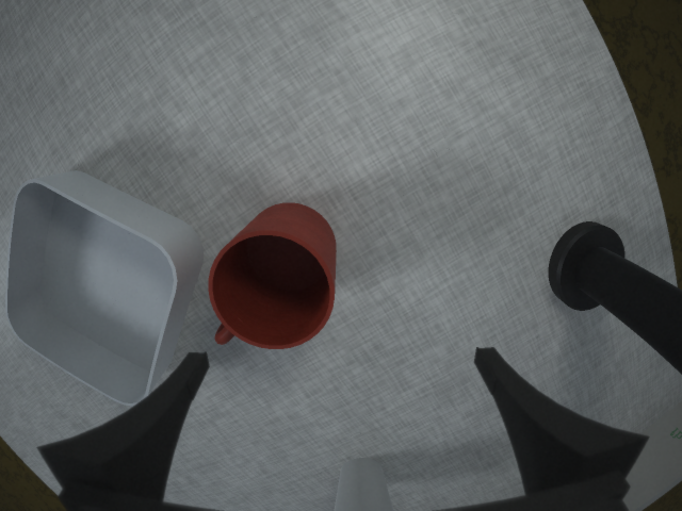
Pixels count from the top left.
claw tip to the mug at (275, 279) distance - 23.2 cm
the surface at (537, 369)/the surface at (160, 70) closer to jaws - the surface at (160, 70)
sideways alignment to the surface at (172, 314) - left: 14.0 cm
